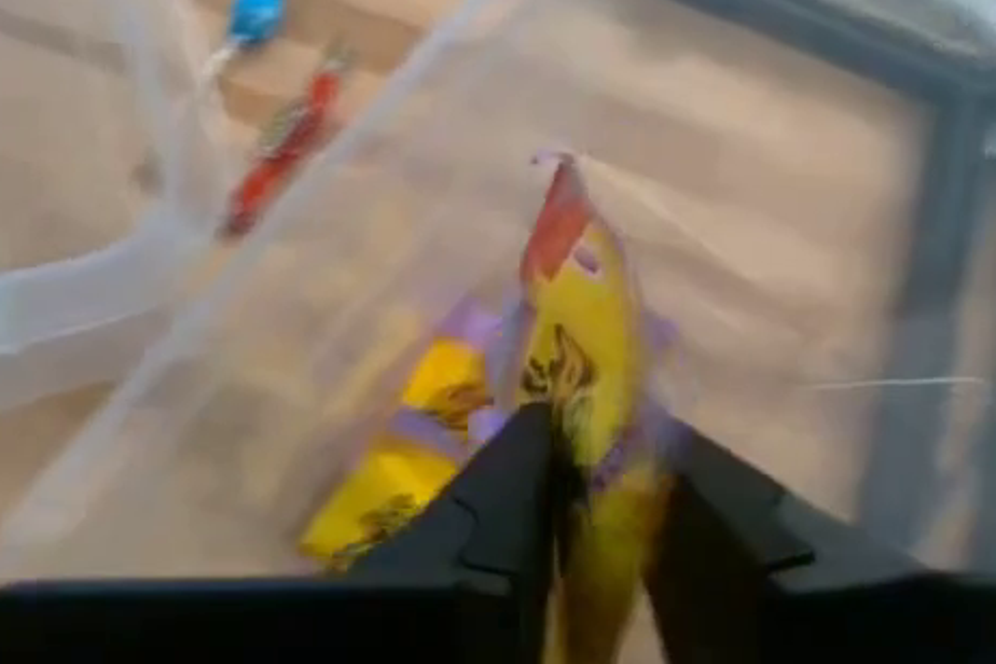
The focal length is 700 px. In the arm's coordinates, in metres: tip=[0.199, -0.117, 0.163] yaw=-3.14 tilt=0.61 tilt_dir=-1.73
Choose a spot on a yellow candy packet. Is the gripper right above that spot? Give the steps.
Yellow candy packet: pixel (572, 363)
Going straight down, the gripper lands at: (600, 429)
Error right in the picture ≈ -0.005 m
Error up in the picture ≈ 0.008 m
Picture right, in the arm's axes = (cos(yaw), sin(yaw)) = (cos(-3.14), sin(-3.14)) = (-1.000, -0.002)
Picture up, in the arm's axes = (-sin(yaw), cos(yaw)) = (0.002, -1.000)
Move = error right × picture right + error up × picture up = -0.005 × (-1.000, -0.002) + 0.008 × (0.002, -1.000) = (0.005, -0.008) m
Goal = tip + move = (0.199, -0.117) + (0.005, -0.008) = (0.204, -0.125) m
Length of the move = √(0.005² + (-0.008)²) = 0.009 m
Lined up (within 0.02 m)? 0.009 < 0.02, so yes
